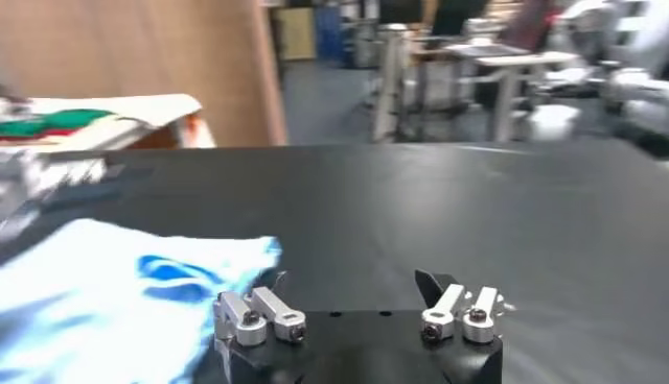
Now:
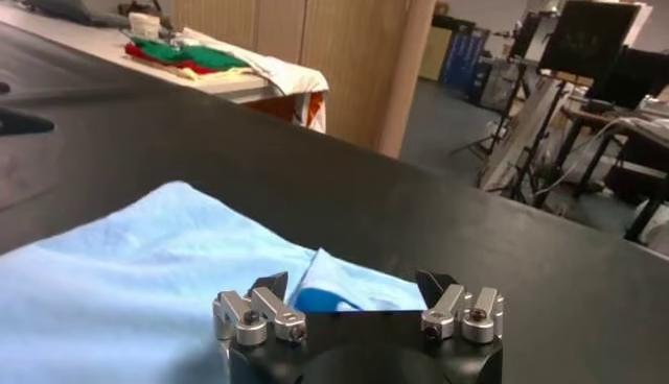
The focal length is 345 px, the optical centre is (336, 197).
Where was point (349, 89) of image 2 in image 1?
[223, 97]
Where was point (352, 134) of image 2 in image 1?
[243, 136]
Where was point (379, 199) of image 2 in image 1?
[238, 179]
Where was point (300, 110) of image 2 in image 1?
[177, 134]
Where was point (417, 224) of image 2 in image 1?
[266, 185]
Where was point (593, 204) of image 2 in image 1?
[465, 120]
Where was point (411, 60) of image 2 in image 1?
[262, 56]
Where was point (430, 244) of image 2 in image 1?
[274, 194]
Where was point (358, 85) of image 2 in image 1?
[229, 91]
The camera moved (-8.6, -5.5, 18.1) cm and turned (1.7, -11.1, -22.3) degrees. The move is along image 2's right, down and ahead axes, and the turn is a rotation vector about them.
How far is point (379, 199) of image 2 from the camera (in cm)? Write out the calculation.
Match in image 1: (238, 179)
Lens distortion: small
Without the rotation = (238, 179) rotated by (-1.7, 11.1, 22.3) degrees = (317, 167)
Parallax in x = 317 - 379 = -62 px
Pixels from centre = 317 - 336 = -19 px
Depth = (focal length * move right - pixels from centre * move ahead) / parallax = (345 * (-8.6) - (-19) * 18.1) / (-62) = (-2967 - (-343.9)) / (-62) = -2623.1 / (-62) = 42.3 cm
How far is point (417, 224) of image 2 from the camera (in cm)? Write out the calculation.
Match in image 1: (266, 185)
Lens distortion: small
Without the rotation = (266, 185) rotated by (-1.7, 11.1, 22.3) degrees = (340, 183)
Parallax in x = 340 - 417 = -77 px
Pixels from centre = 340 - 336 = 4 px
Depth = (focal length * move right - pixels from centre * move ahead) / parallax = (345 * (-8.6) - 4 * 18.1) / (-77) = (-2967 - 72.4) / (-77) = -3039.4 / (-77) = 39.5 cm
